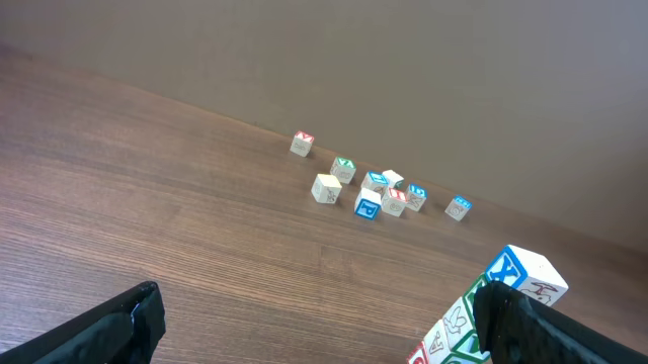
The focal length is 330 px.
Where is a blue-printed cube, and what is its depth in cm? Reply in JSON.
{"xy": [368, 201], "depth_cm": 46.9}
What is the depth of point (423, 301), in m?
0.369
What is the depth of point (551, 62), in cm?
56.4
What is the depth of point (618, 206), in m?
0.729
